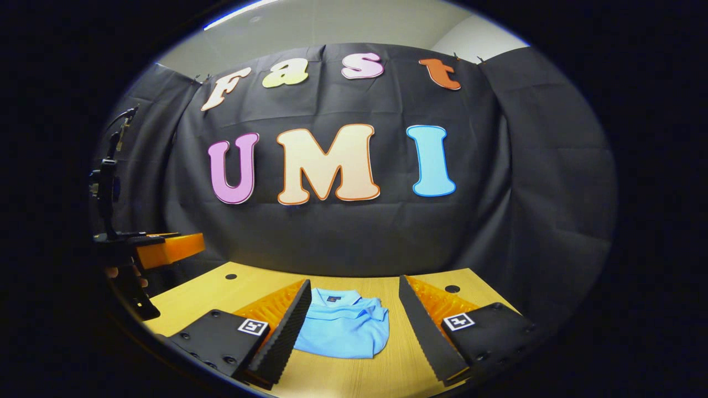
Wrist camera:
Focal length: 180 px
[INFO] depth at the spot at (332, 141): 58.0 centimeters
[INFO] line length the spot at (228, 276) to the spot at (413, 187): 80.3 centimeters
[INFO] the spot at (471, 191) range from camera: 58.4 centimeters
[INFO] the spot at (228, 276) z distance from camera: 50.2 centimeters
[INFO] the spot at (432, 172) depth: 58.3 centimeters
[INFO] the spot at (285, 224)–the spot at (432, 172) distance: 56.9 centimeters
[INFO] the spot at (284, 213) depth from viewpoint: 59.5 centimeters
